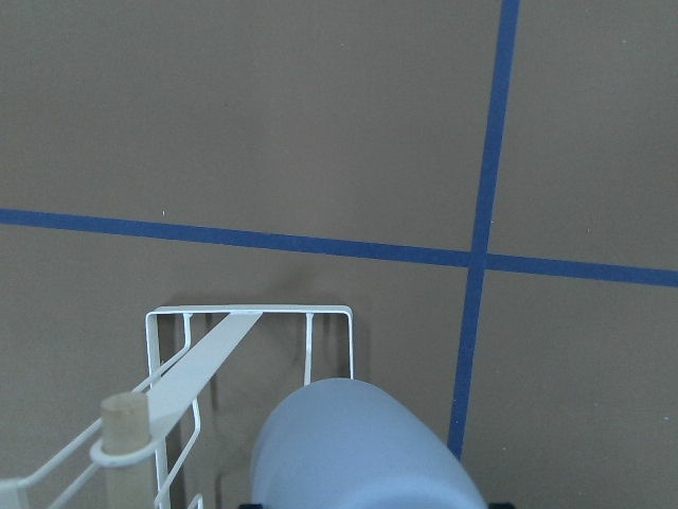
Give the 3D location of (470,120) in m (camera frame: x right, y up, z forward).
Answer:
(0.079, 0.081, 0.294)

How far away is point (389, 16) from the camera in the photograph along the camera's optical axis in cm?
28.9

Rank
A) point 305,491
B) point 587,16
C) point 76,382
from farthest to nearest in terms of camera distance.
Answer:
point 76,382 > point 587,16 > point 305,491

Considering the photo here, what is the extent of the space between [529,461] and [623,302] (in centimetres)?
11.9

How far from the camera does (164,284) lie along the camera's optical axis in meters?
0.322

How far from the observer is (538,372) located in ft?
1.023

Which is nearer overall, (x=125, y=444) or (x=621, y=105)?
(x=125, y=444)

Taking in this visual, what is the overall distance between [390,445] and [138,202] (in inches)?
9.65

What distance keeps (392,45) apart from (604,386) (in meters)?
0.249

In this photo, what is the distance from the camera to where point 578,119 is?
0.289 m

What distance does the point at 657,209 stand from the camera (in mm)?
293

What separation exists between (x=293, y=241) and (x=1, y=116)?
0.206 metres

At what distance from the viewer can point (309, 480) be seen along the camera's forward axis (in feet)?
0.428

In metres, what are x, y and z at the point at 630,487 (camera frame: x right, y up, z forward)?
(0.190, -0.150, 0.318)

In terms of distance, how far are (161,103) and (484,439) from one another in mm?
298

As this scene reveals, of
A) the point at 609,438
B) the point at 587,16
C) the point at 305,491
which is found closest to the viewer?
the point at 305,491

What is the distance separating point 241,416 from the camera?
1.082ft

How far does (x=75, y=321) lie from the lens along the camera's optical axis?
33.0 centimetres

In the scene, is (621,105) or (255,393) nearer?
(621,105)

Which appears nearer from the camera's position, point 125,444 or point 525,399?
point 125,444

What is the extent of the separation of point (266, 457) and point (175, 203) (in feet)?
0.648

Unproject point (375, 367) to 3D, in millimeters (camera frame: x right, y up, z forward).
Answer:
(24, -72, 319)

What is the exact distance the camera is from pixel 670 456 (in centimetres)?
31.3
